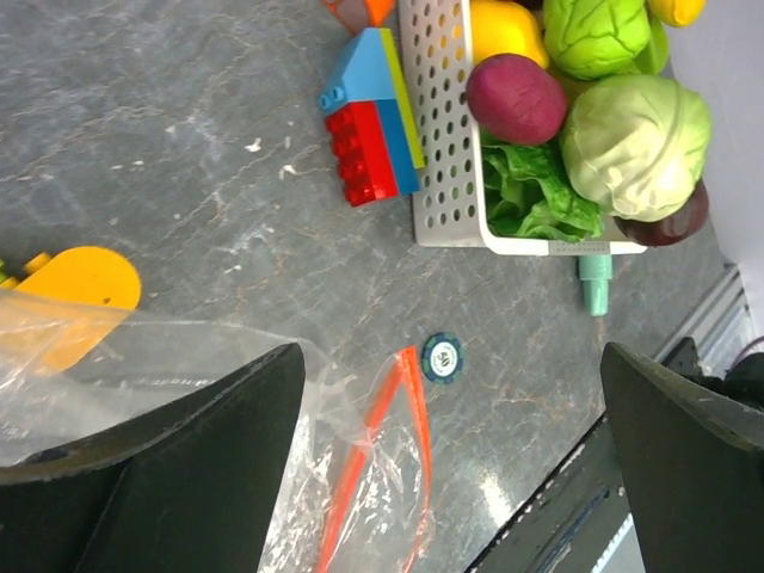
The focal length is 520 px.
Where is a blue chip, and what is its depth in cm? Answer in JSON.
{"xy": [441, 352], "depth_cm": 40.0}
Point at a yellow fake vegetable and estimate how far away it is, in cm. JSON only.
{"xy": [518, 41], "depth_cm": 33.5}
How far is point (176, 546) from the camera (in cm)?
8.1
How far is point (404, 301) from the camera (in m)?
0.384
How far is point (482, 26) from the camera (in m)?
0.336
